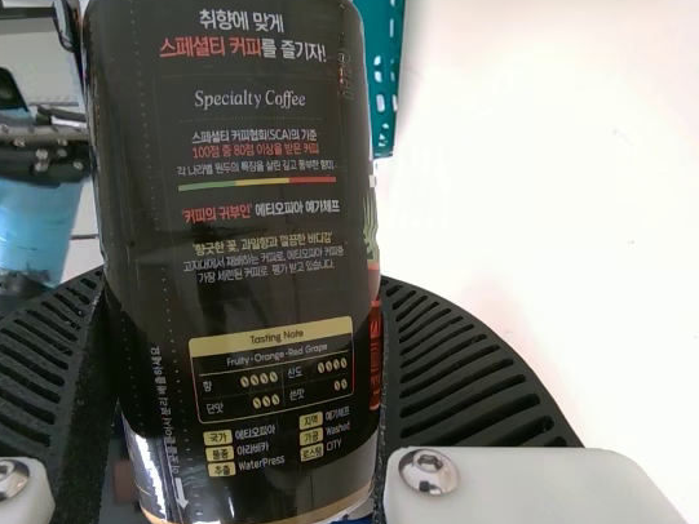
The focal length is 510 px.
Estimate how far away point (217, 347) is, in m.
0.09
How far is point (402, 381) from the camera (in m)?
0.09
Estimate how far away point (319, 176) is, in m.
0.09
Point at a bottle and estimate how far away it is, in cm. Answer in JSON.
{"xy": [247, 238], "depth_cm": 9.0}
